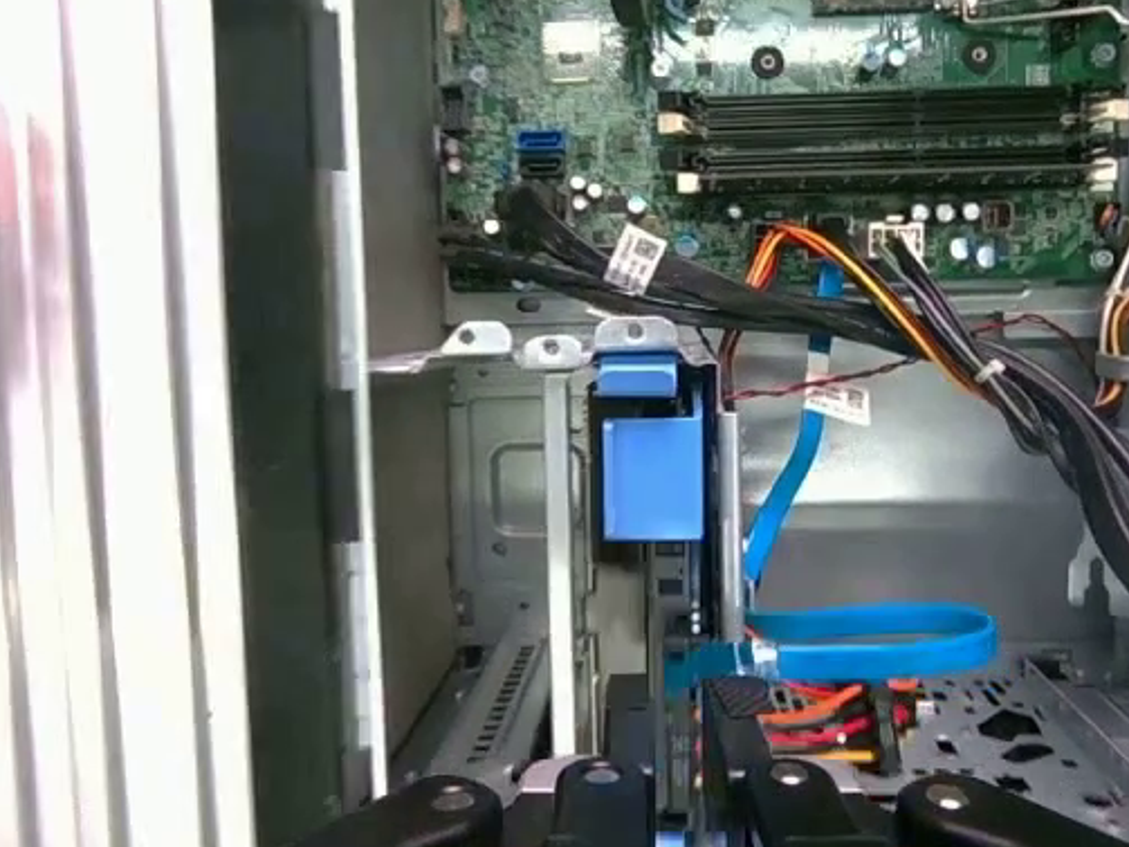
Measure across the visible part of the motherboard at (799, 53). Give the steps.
Physical span ≈ 24.5 cm
Edge pixels: (438, 53), (1123, 53)
Span in pixels = 1123 - 438 = 685 px
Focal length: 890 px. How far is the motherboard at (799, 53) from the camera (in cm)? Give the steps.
Depth = focal length * physical span / span in pixels = 890 * 24.5 / 685 = 31.8 cm
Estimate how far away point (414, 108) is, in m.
0.293
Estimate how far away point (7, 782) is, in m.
0.376
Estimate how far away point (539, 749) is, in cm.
26.5
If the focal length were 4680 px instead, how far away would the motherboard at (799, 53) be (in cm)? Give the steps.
Depth = focal length * physical span / span in pixels = 4680 * 24.5 / 685 = 167.4 cm
